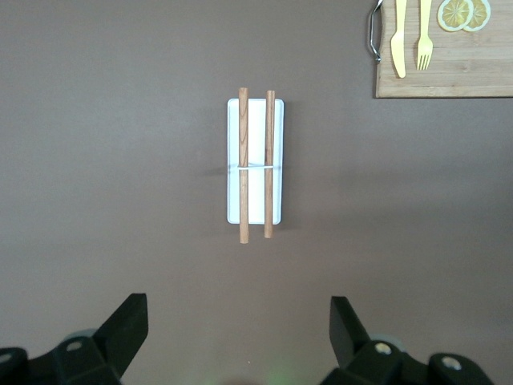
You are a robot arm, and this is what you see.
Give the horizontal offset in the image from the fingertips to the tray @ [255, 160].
Right by 0.1 inches
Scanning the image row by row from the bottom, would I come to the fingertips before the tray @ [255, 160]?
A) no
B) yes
B
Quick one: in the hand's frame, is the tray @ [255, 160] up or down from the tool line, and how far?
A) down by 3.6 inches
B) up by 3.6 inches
B
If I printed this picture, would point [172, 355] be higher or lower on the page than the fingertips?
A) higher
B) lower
B
